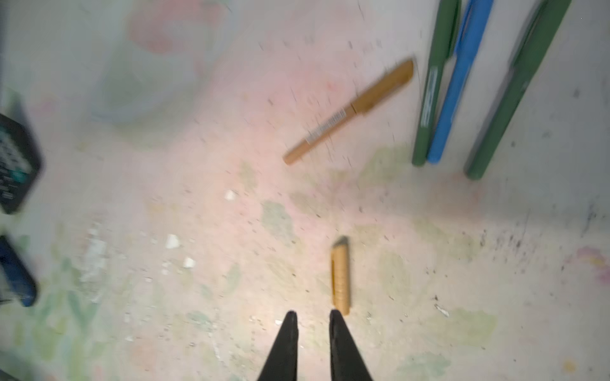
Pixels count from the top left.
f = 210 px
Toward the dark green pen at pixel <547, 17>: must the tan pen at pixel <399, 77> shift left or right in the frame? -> right
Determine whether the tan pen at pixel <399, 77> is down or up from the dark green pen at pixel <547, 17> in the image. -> down
